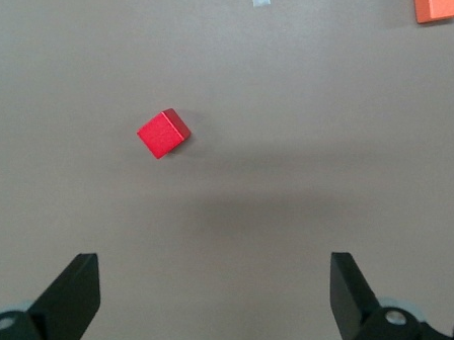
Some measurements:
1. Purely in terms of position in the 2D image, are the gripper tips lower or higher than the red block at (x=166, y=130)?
lower
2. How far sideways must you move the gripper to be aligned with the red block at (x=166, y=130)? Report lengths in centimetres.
left by 8.9cm
